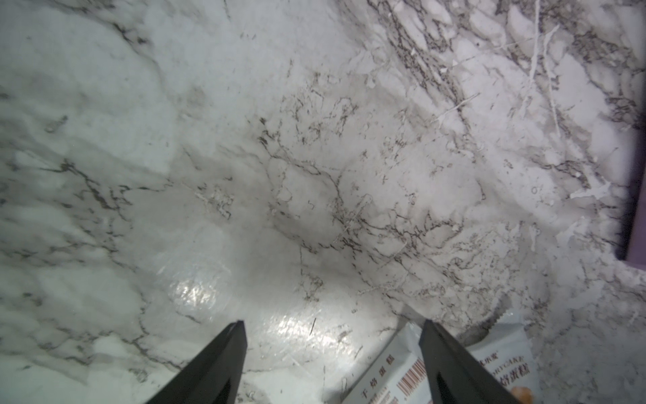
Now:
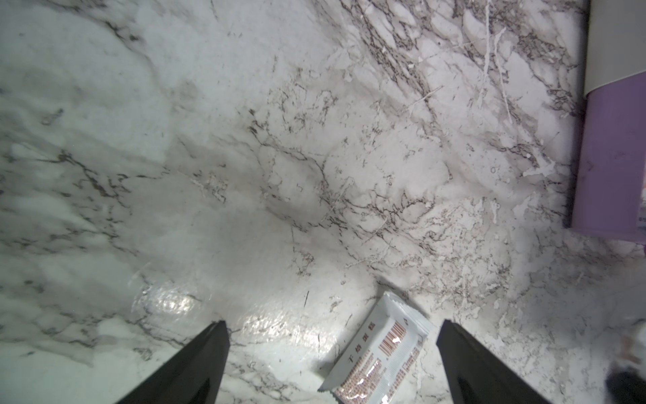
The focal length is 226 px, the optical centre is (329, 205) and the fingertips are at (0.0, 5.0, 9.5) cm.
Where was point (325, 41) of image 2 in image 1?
[347, 43]
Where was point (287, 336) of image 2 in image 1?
[290, 366]
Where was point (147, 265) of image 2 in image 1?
[146, 282]
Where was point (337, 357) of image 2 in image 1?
[346, 392]
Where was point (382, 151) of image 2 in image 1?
[405, 166]
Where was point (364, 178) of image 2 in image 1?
[384, 196]
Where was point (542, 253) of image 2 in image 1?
[588, 287]
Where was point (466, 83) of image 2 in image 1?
[507, 90]
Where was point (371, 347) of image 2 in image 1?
[388, 384]
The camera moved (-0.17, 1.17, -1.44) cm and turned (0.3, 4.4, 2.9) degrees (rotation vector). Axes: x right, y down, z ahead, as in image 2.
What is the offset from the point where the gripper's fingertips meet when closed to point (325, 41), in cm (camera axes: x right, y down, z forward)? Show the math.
Same point in image 1: (347, 43)
Lens distortion: small
With the camera's turn undone = (347, 43) rotated by (-0.3, -4.4, -2.9) degrees = (321, 45)
Parallax in x = 321 - 325 = -4 px, too small to triangulate
Estimated depth ≈ 14.7 cm
Right of the camera ≈ -0.3 cm
Down from the camera ≈ -10.0 cm
From the fingertips = (right, down, depth) - fingertips = (-0.3, -10.0, 14.7) - (0.0, 5.0, 9.5) = (-0.3, -15.0, 5.2) cm
Would the fingertips close on that exact spot? no
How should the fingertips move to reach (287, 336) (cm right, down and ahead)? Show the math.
Same point in image 1: (290, 366)
Lens distortion: small
With the camera's turn undone = (290, 366) rotated by (-0.3, -4.4, -2.9) degrees = (280, 372)
Parallax in y = 372 - 336 = 36 px
Pixels from centre = 372 - 205 = 167 px
Depth = (focal length * move down - pixels from centre * move ahead) / parallax = (226 * 1.17 - 167 * (-1.44)) / 36 = (264.42 - (-240.48)) / 36 = 504.9 / 36 = 14.0 cm
Right of the camera ≈ -2.7 cm
Down from the camera ≈ 7.6 cm
From the fingertips = (right, down, depth) - fingertips = (-2.7, 7.6, 14.0) - (0.0, 5.0, 9.5) = (-2.7, 2.6, 4.5) cm
Would the fingertips close on that exact spot? no
